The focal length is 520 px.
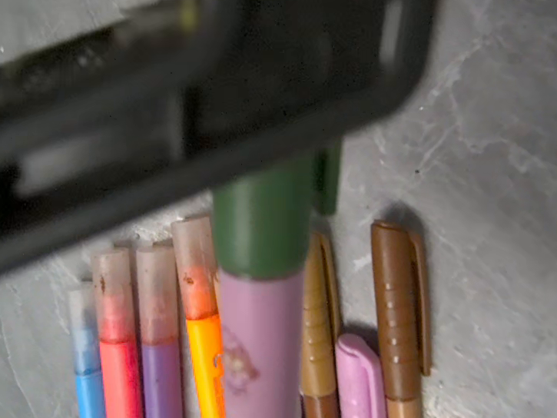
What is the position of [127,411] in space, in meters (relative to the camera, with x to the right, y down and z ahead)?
(-0.063, 0.080, 0.210)

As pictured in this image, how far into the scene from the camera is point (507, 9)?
0.536ft

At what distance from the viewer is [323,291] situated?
184 mm

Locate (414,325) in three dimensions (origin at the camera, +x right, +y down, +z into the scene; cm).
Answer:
(4.6, 3.8, 17.6)

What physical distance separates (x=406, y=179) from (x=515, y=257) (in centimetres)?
4.2

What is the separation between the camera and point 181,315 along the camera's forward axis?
20.7cm

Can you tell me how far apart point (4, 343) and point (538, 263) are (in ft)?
0.78

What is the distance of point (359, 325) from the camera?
0.626 ft

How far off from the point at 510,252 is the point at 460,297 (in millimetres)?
21

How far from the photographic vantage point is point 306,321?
0.18m

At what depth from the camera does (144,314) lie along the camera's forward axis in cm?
20.2

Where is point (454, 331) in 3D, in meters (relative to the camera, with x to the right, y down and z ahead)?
(0.061, 0.041, 0.181)

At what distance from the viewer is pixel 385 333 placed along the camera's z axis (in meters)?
0.18

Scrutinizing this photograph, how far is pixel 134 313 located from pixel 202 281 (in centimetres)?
3.7

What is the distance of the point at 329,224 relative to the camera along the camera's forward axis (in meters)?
0.19

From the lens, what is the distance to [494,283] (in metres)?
0.17
